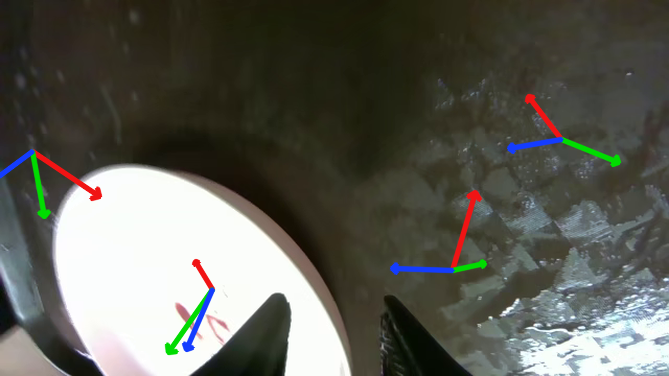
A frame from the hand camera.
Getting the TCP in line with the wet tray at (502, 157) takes 5.6 cm right and 3.4 cm up.
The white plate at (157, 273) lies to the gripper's left.
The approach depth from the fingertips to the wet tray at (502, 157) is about 3.4 cm.
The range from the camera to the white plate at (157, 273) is 20.3 cm.
